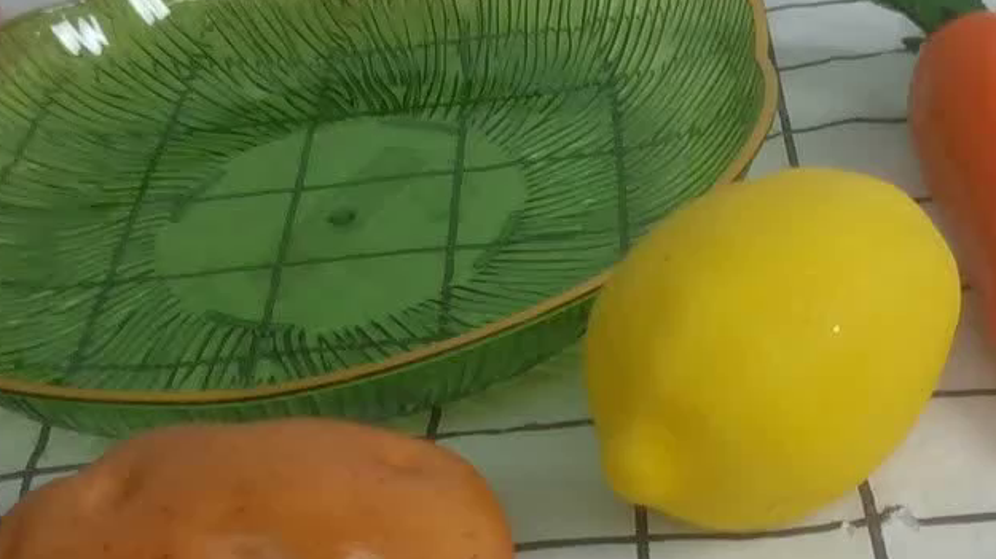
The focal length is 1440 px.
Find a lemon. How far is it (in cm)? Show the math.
Position in the image: (781, 303)
Opposite edges: (586, 388), (958, 310)
Span in pixels = sqrt((958 - 586)**2 + (388 - 310)**2) = 380 px
Physical span ~ 7.6 cm
Depth = focal length * physical span / span in pixels = 1440 * 7.6 / 380 = 28.8 cm
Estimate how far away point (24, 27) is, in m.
0.42
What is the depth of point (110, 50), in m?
0.45
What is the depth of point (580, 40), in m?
0.45
